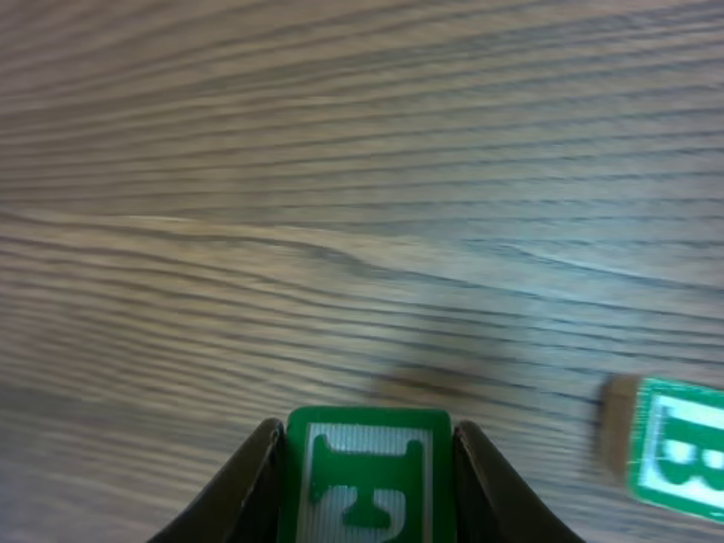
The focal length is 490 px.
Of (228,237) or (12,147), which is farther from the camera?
(12,147)

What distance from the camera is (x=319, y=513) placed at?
0.082 m

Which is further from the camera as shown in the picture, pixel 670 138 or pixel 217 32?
pixel 217 32

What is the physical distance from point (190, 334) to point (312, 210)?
6.5 centimetres

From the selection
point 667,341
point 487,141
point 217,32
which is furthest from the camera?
point 217,32

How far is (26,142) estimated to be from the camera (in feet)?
0.713

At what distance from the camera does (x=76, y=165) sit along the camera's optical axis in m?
0.209

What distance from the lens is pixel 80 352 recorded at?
191mm

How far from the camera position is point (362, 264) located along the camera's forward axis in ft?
0.571

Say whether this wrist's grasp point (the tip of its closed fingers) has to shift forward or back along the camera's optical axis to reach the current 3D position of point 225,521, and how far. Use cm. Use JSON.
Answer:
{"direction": "back", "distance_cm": 3.5}

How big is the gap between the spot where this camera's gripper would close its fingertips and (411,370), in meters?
0.070

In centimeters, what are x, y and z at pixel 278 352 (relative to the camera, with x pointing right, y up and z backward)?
(-3.0, -2.9, -17.4)

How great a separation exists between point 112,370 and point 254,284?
0.213ft

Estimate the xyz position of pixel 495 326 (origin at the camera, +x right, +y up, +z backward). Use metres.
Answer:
(0.044, -0.018, -0.160)

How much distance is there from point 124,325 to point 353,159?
10.9 cm

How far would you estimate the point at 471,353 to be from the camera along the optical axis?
0.160m

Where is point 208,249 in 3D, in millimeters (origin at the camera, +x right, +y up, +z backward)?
(-59, 8, -188)

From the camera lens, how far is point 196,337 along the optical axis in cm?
18.2

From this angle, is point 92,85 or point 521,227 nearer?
point 521,227

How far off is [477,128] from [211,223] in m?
0.106

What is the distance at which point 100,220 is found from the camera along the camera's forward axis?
201 millimetres

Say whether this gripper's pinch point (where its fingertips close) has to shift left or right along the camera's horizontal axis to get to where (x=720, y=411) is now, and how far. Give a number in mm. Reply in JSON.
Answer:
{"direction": "right", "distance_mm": 86}

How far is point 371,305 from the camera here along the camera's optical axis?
170 millimetres

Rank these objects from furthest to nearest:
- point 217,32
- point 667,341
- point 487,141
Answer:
point 217,32, point 487,141, point 667,341

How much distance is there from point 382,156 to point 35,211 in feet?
0.495

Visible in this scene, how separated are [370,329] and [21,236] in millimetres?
157

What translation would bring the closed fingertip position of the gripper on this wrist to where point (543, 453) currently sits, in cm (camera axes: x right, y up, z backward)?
(5.5, -2.2, -5.5)
